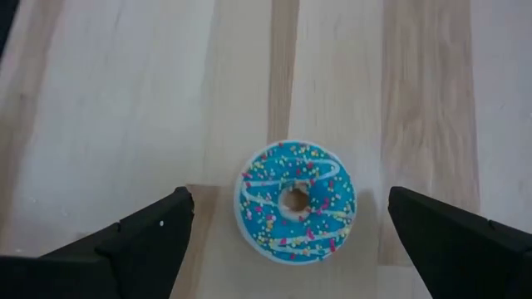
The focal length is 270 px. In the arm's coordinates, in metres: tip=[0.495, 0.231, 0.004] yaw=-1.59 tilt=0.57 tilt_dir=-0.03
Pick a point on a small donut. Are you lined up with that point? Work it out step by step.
Small donut: pixel (294, 190)
Spot straight below the gripper: (293, 197)
Error right in the picture ≈ 0.001 m
Error up in the picture ≈ 0.002 m
Picture right, in the arm's axes = (cos(yaw), sin(yaw)) = (cos(-1.59), sin(-1.59)) = (-0.019, -1.000)
Picture up, in the arm's axes = (-sin(yaw), cos(yaw)) = (1.000, -0.019)
Move = error right * picture right + error up * picture up = 0.001 * (-0.019, -1.000) + 0.002 * (1.000, -0.019) = (0.002, -0.001) m
Target = tip + move = (0.495, 0.231) + (0.002, -0.001) = (0.497, 0.230) m
Length of the move = sqrt(0.002^2 + (-0.001)^2) = 0.002 m
Lined up (within 0.02 m)? 0.002 < 0.02, so yes
